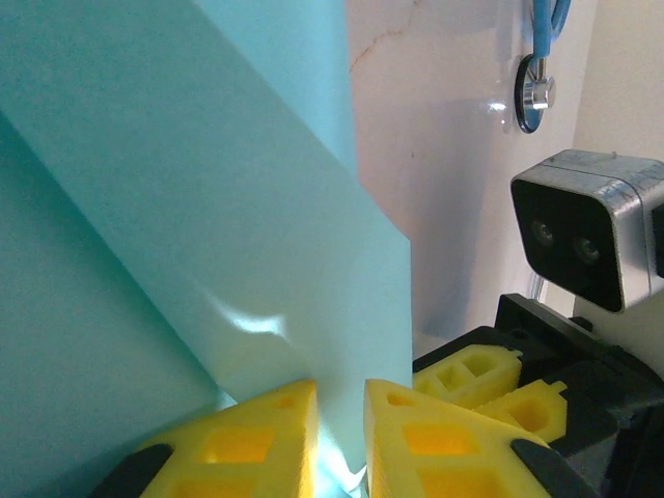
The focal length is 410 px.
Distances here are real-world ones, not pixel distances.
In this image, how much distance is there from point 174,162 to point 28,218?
20 millimetres

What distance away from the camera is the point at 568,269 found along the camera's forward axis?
0.449ft

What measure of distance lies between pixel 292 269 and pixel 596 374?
10.5 cm

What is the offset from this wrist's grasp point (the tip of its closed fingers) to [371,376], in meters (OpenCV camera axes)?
(0.009, 0.001, 0.020)

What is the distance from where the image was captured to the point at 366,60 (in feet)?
0.338

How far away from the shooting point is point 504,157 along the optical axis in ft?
0.795

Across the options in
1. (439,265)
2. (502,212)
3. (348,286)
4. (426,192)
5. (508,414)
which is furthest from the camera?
(502,212)

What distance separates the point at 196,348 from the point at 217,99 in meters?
0.042

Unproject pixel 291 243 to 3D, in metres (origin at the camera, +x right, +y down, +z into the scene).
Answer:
(-0.008, -0.001, 0.083)

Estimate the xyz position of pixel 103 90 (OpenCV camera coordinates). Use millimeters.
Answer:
(-29, -20, 51)

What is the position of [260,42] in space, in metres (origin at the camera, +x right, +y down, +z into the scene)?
(-0.013, -0.037, 0.073)

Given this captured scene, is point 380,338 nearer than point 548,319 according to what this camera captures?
Yes

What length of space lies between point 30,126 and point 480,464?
0.238ft

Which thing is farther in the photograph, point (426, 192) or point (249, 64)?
point (426, 192)

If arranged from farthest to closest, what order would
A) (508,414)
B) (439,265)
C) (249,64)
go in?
(439,265)
(508,414)
(249,64)

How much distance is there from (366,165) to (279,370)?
59 millimetres

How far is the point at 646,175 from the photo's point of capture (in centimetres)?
10.6

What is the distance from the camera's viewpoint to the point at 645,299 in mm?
129

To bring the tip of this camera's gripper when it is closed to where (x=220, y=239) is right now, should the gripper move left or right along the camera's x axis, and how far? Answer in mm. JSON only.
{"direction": "left", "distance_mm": 21}

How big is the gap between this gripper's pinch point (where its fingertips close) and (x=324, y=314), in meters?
0.020

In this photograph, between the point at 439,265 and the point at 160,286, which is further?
the point at 439,265

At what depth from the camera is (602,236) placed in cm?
11.5

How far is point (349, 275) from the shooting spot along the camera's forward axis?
9.8 cm

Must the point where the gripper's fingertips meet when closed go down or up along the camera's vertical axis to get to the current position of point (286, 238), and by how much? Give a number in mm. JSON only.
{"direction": "up", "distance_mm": 37}

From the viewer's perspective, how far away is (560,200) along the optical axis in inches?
4.87

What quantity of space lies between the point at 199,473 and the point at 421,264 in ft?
0.386

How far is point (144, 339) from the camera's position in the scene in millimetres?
63
